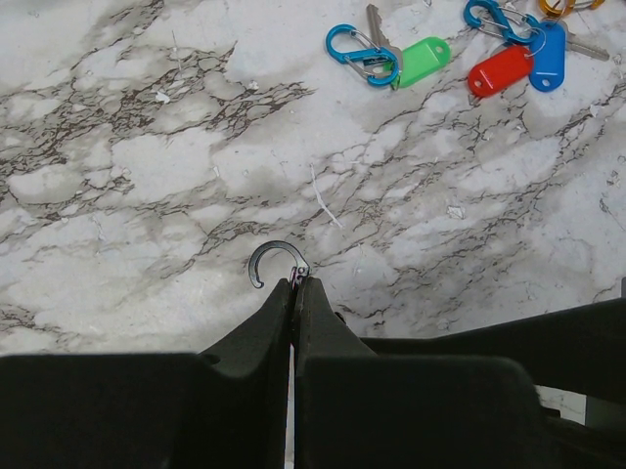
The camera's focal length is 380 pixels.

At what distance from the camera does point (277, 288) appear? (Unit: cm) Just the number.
13.0
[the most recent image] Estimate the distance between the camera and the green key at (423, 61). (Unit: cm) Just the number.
24.5
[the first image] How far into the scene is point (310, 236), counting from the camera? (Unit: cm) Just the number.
22.6
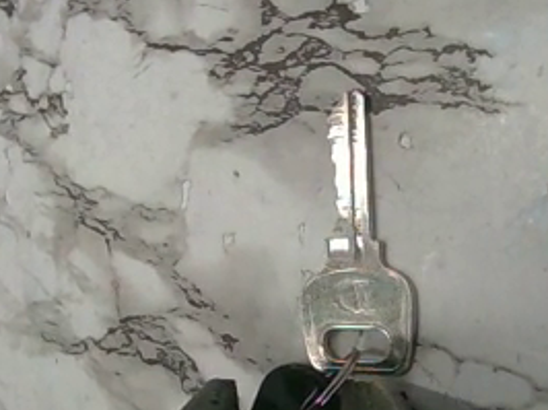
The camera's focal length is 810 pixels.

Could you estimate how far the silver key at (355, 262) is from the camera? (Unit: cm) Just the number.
15.3
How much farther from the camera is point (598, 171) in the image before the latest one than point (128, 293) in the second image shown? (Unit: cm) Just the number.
4.8
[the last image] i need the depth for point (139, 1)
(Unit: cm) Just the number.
19.7
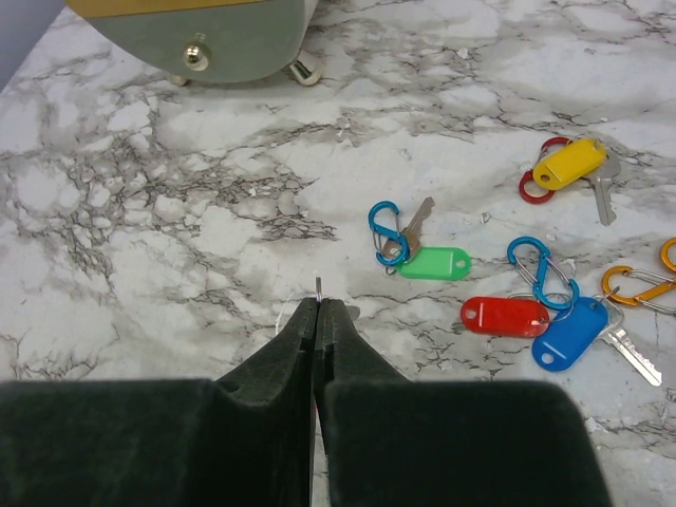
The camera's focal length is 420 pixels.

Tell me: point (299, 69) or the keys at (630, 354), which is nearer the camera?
keys at (630, 354)
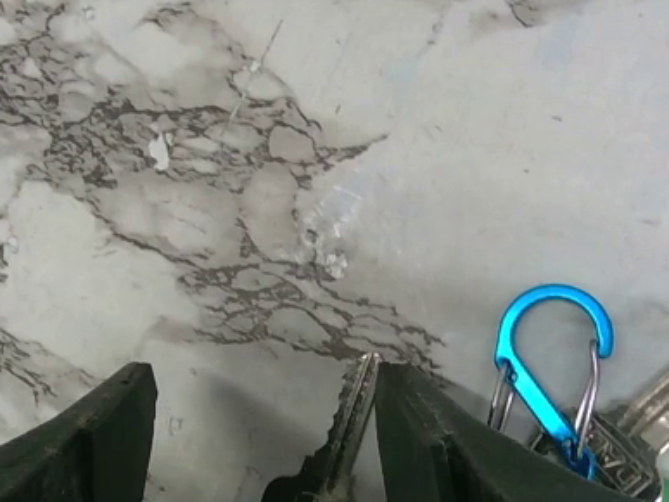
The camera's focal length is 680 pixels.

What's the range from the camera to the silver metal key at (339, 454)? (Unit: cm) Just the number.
15.4
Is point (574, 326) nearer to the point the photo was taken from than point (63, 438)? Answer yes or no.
No.
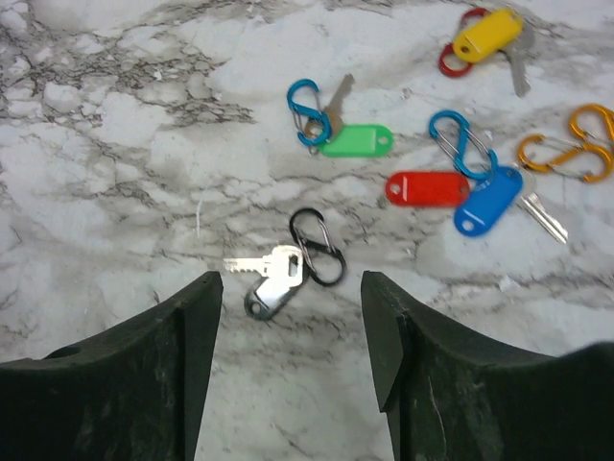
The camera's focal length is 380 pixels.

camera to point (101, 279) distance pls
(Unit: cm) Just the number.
25.5
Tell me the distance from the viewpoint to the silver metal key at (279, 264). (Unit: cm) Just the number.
23.5
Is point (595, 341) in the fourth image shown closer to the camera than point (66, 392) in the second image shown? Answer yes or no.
Yes.
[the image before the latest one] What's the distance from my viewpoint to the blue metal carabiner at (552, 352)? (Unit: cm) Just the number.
14.6
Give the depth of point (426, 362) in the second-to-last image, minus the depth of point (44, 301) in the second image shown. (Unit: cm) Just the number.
-7.1
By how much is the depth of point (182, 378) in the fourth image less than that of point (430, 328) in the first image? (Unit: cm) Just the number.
5.8
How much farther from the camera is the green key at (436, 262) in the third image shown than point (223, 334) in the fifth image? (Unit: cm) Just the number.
3.8
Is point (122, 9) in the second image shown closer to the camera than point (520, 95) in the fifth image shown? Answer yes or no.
Yes.
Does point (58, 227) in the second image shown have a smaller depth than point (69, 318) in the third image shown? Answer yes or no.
Yes.
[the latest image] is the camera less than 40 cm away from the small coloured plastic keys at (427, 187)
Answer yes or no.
Yes.
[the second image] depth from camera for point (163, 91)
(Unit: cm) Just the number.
19.1
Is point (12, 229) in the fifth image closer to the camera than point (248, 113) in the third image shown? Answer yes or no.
Yes.
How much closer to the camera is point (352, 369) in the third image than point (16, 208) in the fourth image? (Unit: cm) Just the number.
10.0
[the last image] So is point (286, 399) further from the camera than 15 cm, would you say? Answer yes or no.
Yes.
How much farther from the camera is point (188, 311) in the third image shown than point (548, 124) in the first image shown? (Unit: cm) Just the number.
7.0
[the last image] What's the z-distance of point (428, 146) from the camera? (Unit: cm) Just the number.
23.6
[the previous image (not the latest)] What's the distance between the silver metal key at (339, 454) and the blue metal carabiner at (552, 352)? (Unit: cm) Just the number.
5.2
